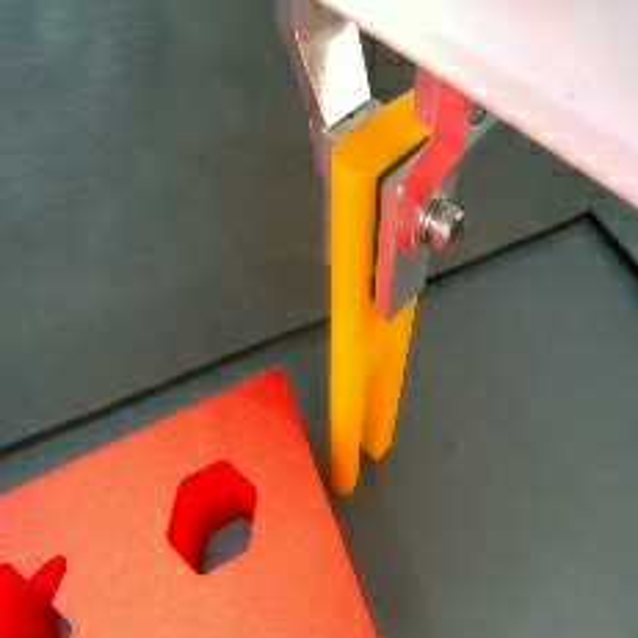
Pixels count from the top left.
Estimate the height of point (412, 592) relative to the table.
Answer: Its height is 0.0 cm.
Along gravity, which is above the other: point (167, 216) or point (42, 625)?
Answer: It's point (167, 216).
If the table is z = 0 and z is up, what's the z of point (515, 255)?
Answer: Its height is 0.0 cm.
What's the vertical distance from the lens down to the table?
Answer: The camera is at 21.7 cm.
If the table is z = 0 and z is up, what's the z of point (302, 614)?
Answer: It's 5.0 cm up.
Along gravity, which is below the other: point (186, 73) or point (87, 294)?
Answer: It's point (87, 294).
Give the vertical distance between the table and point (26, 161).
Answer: It's 8.4 cm up.
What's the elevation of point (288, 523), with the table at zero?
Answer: Its height is 5.0 cm.
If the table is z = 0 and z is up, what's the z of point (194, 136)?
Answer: Its height is 7.9 cm.
